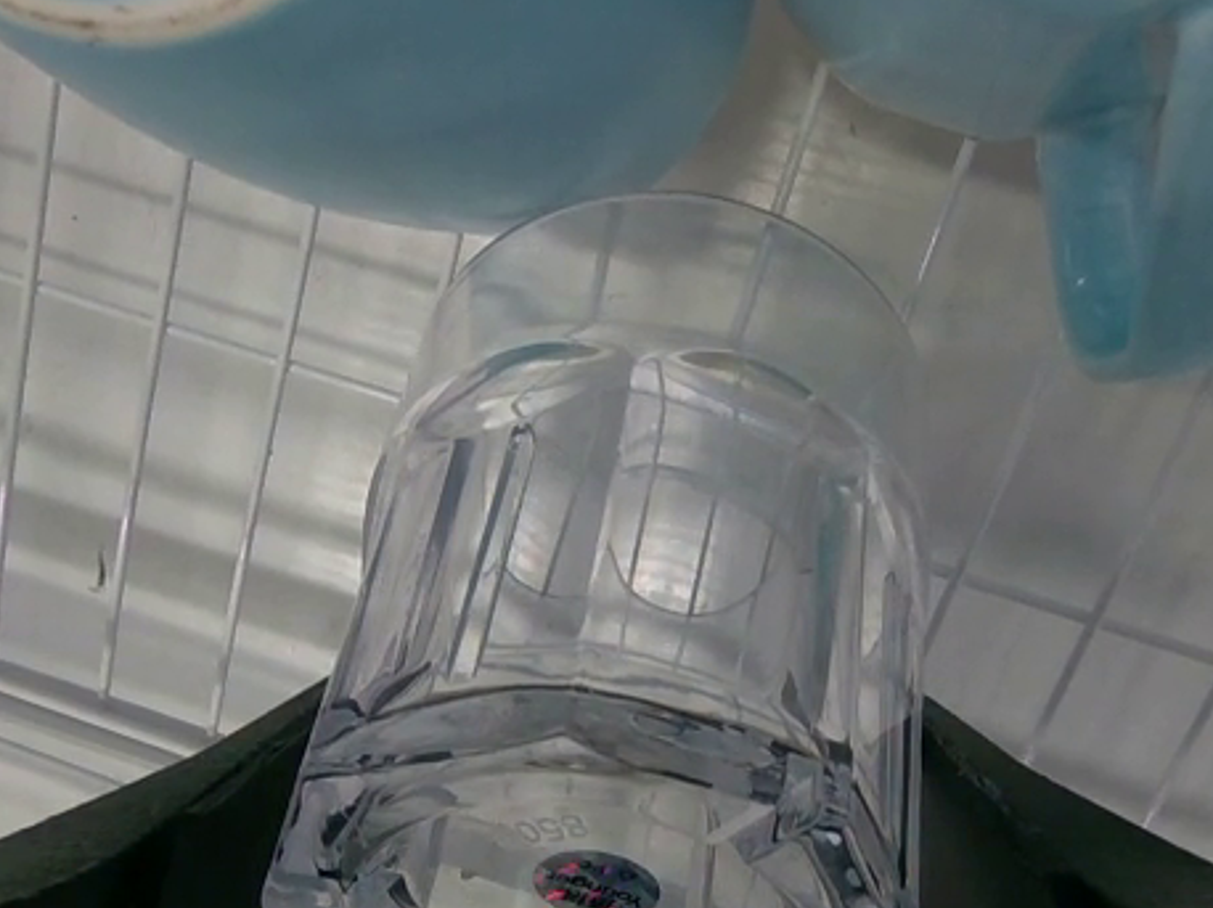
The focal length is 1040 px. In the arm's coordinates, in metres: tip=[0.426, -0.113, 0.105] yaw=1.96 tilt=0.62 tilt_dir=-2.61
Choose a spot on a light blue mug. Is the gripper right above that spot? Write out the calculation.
Light blue mug: at (409, 80)
Where the gripper would land: (624, 701)
Offset right in the image ≈ -0.015 m
Offset up in the image ≈ 0.076 m
Image right, in the arm's axes = (cos(yaw), sin(yaw)) = (cos(1.96), sin(1.96)) = (-0.379, 0.925)
Image up, in the arm's axes = (-sin(yaw), cos(yaw)) = (-0.925, -0.379)
Move = offset right · image right + offset up · image up = -0.015 · (-0.379, 0.925) + 0.076 · (-0.925, -0.379) = (-0.065, -0.043) m
Target = tip + move = (0.426, -0.113) + (-0.065, -0.043) = (0.361, -0.156) m
Distance to move = √((-0.065)² + (-0.043)²) = 0.078 m
Lined up (within 0.02 m)? 0.078 ≥ 0.02, so no
